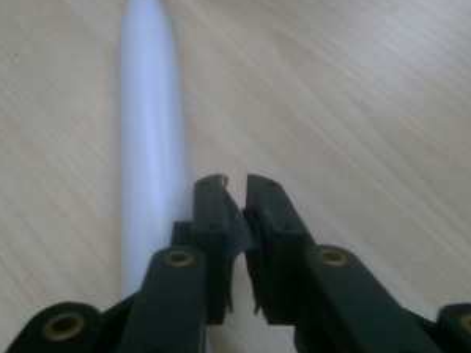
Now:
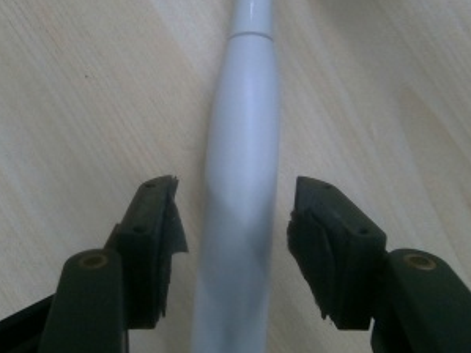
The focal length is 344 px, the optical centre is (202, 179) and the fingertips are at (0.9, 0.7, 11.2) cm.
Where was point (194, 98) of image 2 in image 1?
[109, 57]
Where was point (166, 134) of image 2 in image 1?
[86, 85]
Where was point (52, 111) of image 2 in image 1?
out of view
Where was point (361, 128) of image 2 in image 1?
[253, 65]
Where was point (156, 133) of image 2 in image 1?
[78, 84]
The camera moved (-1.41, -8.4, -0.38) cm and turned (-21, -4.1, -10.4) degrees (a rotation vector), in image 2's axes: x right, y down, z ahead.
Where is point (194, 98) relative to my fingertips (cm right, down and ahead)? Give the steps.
In image 1: (109, 57)
Lens distortion: small
Corrected for the turn = (109, 57) rotated by (21, 4.1, 10.4) degrees = (158, -128)
Parallax in y = -128 − 98 = -226 px
Pixels from centre = -128 − 179 = -307 px
Depth = (focal length × move down − pixels from centre × move ahead) / parallax = (344 × (-8.4) − (-307) × (-0.38)) / (-226) = (-2889.6 − 116.66) / (-226) = -3006.26 / (-226) = 13.3 cm
Right of the camera = (x − centre x) × depth / focal length = (194 − 202) × 13.3 / 344 = -0.3 cm
Down from the camera = (y − centre y) × depth / focal length = (98 − 179) × 13.3 / 344 = -3.1 cm
From the fingertips = (right, down, depth) − fingertips = (-0.3, -3.1, 13.3) − (0.9, 0.7, 11.2) = (-1.2, -3.8, 2.1) cm
Would the fingertips close on that exact spot? no
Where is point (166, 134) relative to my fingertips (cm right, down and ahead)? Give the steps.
In image 1: (86, 85)
Lens distortion: small
Corrected for the turn = (86, 85) rotated by (21, 4.1, 10.4) degrees = (127, -92)
Parallax in y = -92 − 134 = -226 px
Pixels from centre = -92 − 179 = -271 px
Depth = (focal length × move down − pixels from centre × move ahead) / parallax = (344 × (-8.4) − (-271) × (-0.38)) / (-226) = (-2889.6 − 102.98) / (-226) = -2992.58 / (-226) = 13.2 cm
Right of the camera = (x − centre x) × depth / focal length = (166 − 202) × 13.2 / 344 = -1.4 cm
Down from the camera = (y − centre y) × depth / focal length = (134 − 179) × 13.2 / 344 = -1.7 cm
From the fingertips = (right, down, depth) − fingertips = (-1.4, -1.7, 13.2) − (0.9, 0.7, 11.2) = (-2.3, -2.4, 2.0) cm
Would the fingertips close on that exact spot? no
